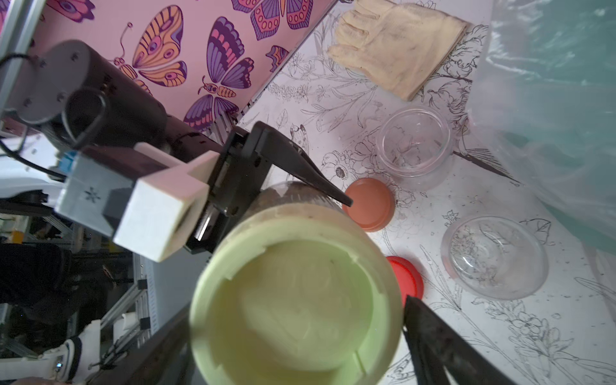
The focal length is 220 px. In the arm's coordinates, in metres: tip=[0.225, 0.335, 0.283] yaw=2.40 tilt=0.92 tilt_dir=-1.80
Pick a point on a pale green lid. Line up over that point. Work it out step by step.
Pale green lid: at (296, 310)
Where the gripper would land: (304, 312)
Offset right in the image ≈ 0.001 m
Offset up in the image ≈ 0.002 m
Image right, in the arm's axes = (cos(yaw), sin(yaw)) = (cos(2.40), sin(2.40)) = (-0.737, 0.675)
Image up, in the arm's axes = (-sin(yaw), cos(yaw)) = (-0.675, -0.737)
Move = offset right × image right + offset up × image up = 0.001 × (-0.737, 0.675) + 0.002 × (-0.675, -0.737) = (-0.002, -0.001) m
Target = tip + move = (0.225, 0.335) + (-0.002, -0.001) = (0.223, 0.334) m
Length of the move = √((-0.002)² + (-0.001)²) = 0.002 m
Lined up already (within 0.02 m)? 0.002 < 0.02, so yes
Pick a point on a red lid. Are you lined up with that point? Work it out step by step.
Red lid: at (405, 280)
Where the gripper would land: (304, 312)
Offset right in the image ≈ 0.004 m
Offset up in the image ≈ 0.000 m
Image right, in the arm's axes = (cos(yaw), sin(yaw)) = (cos(2.40), sin(2.40)) = (-0.737, 0.675)
Image up, in the arm's axes = (-sin(yaw), cos(yaw)) = (-0.675, -0.737)
Move = offset right × image right + offset up × image up = 0.004 × (-0.737, 0.675) + 0.000 × (-0.675, -0.737) = (-0.003, 0.003) m
Target = tip + move = (0.225, 0.335) + (-0.003, 0.003) = (0.222, 0.338) m
Length of the move = √((-0.003)² + 0.003²) = 0.004 m
Lined up (within 0.02 m)? 0.004 < 0.02, so yes
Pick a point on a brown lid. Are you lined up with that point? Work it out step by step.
Brown lid: at (370, 203)
Where the gripper would land: (304, 312)
Offset right in the image ≈ -0.036 m, after correcting for the viewing angle (in raw pixels, the point is right of the landing spot)
Offset up in the image ≈ 0.106 m
Image right, in the arm's axes = (cos(yaw), sin(yaw)) = (cos(2.40), sin(2.40)) = (-0.737, 0.675)
Image up, in the arm's axes = (-sin(yaw), cos(yaw)) = (-0.675, -0.737)
Move = offset right × image right + offset up × image up = -0.036 × (-0.737, 0.675) + 0.106 × (-0.675, -0.737) = (-0.045, -0.102) m
Target = tip + move = (0.225, 0.335) + (-0.045, -0.102) = (0.180, 0.233) m
Length of the move = √((-0.045)² + (-0.102)²) = 0.111 m
Lined up (within 0.02 m)? 0.111 ≥ 0.02, so no
